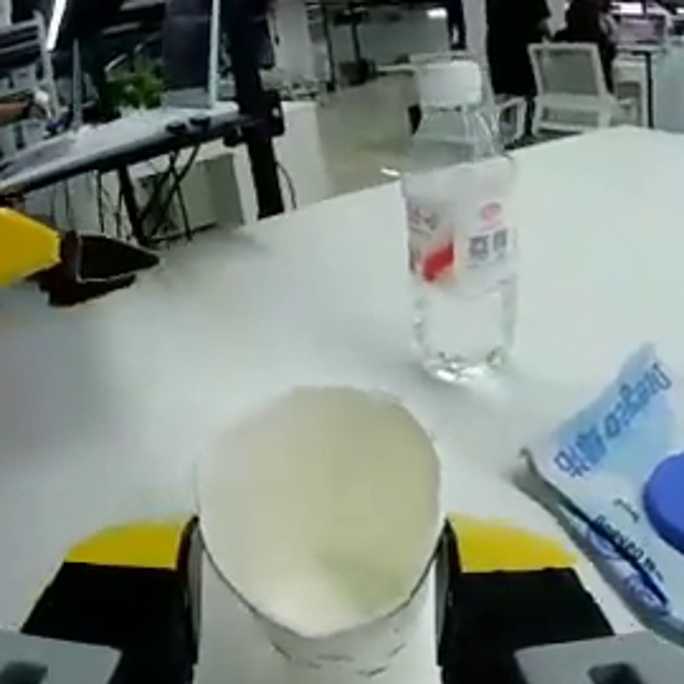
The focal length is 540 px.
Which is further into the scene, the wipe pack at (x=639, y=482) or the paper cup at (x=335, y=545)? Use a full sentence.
Between the wipe pack at (x=639, y=482) and the paper cup at (x=335, y=545), the greater distance from the camera belongs to the wipe pack.
